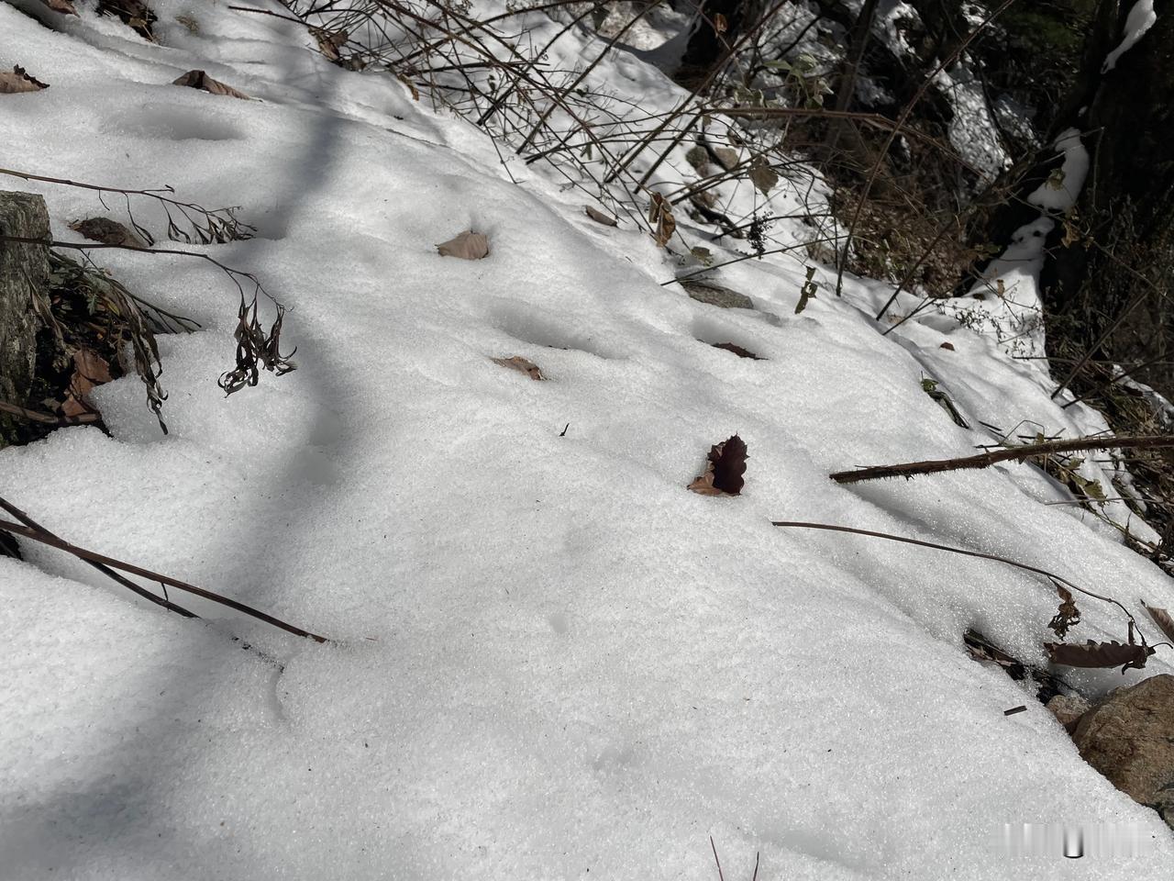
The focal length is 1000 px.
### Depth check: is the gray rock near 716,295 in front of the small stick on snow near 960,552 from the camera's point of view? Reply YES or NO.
NO

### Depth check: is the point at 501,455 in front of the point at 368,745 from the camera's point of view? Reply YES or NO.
NO

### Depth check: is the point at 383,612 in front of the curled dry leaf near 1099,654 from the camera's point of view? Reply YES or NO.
YES

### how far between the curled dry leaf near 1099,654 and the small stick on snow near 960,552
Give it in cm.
14.9 cm

